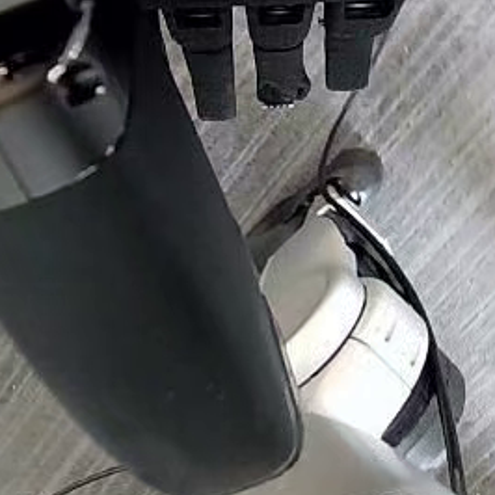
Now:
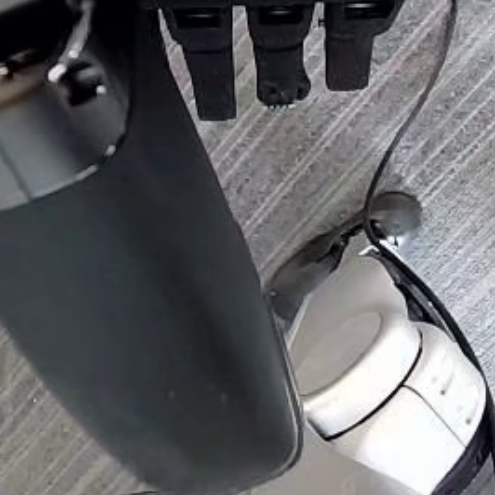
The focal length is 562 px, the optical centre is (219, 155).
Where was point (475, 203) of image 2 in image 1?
[432, 155]
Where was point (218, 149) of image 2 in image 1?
hidden
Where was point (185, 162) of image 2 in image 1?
on the gripper
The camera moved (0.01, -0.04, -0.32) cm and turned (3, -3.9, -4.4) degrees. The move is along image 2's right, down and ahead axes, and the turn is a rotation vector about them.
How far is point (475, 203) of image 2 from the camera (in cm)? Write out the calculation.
In image 1: (432, 155)
Lens distortion: small
Corrected for the turn = (432, 155) rotated by (-3, 3.9, 4.4) degrees = (476, 203)
Parallax in x = 476 - 475 = 1 px, too small to triangulate
Depth by eye ~ 58.7 cm
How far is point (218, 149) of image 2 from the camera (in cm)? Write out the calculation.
In image 1: hidden, so can't triangulate
Depth by eye ~ 61.4 cm
